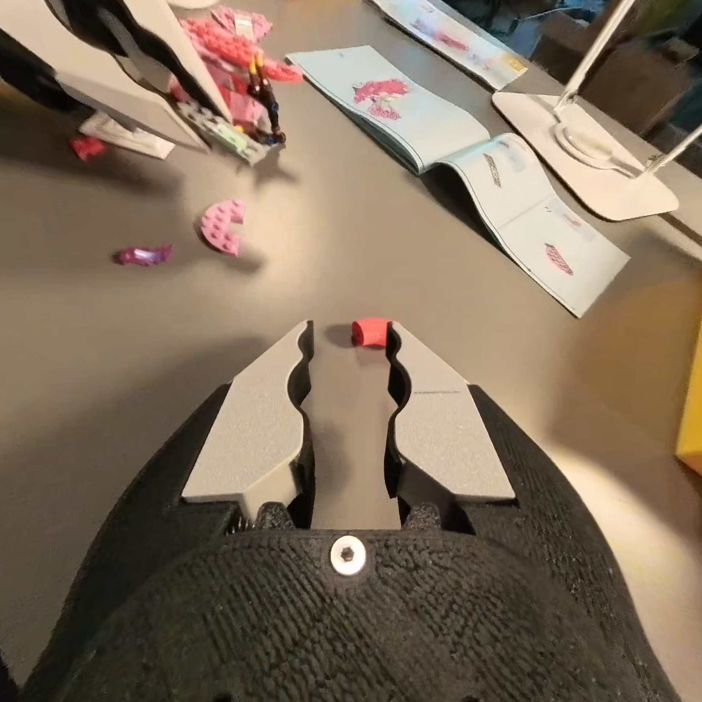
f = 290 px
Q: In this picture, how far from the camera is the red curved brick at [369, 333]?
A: Approx. 0.168 meters.
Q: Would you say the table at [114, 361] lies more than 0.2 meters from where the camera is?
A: No.
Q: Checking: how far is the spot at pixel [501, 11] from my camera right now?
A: Approx. 2.866 meters.
